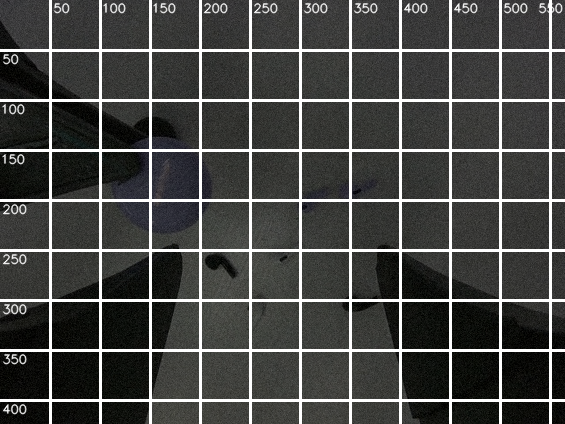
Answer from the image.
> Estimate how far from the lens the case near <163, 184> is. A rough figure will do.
Depth: 16 cm.
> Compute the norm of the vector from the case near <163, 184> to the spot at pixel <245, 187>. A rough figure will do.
About 16 cm apart.
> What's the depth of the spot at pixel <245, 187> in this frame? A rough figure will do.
Estimated at 32 cm.
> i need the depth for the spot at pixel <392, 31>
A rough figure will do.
It's roughly 29 cm from the lens.
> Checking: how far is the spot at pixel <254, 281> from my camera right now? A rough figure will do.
It's roughly 32 cm from the lens.
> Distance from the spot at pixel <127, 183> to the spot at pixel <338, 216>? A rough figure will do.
Approximately 19 cm.
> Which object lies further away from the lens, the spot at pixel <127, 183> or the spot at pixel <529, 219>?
The more distant is the spot at pixel <529, 219>.
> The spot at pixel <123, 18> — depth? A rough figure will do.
I'd say 36 cm.
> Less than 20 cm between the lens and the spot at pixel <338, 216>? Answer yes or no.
No
